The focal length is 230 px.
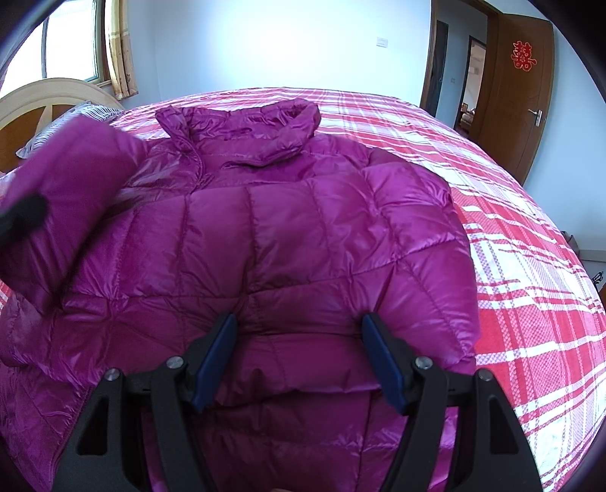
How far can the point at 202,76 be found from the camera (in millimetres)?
1363

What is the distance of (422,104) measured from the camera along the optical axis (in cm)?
140.7

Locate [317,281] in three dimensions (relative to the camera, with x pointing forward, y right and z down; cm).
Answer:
(12.1, 1.0, 1.1)

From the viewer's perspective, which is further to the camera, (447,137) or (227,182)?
(447,137)

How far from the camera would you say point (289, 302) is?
0.115 metres

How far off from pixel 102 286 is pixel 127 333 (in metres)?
0.041

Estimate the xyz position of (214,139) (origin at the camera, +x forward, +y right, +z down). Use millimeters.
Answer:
(268, -112, -163)

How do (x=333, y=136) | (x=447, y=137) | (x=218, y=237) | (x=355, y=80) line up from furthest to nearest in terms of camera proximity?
(x=355, y=80), (x=447, y=137), (x=333, y=136), (x=218, y=237)

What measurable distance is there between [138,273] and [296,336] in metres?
0.099

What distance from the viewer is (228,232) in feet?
0.438

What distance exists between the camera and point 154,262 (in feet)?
0.390

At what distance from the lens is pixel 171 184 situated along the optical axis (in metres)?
0.194

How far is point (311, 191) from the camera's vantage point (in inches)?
6.32

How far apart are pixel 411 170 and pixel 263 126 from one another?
0.206 metres

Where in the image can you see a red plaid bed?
(511, 273)

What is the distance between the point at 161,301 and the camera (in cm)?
11.1

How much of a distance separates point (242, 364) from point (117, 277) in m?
0.095

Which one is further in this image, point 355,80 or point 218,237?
point 355,80
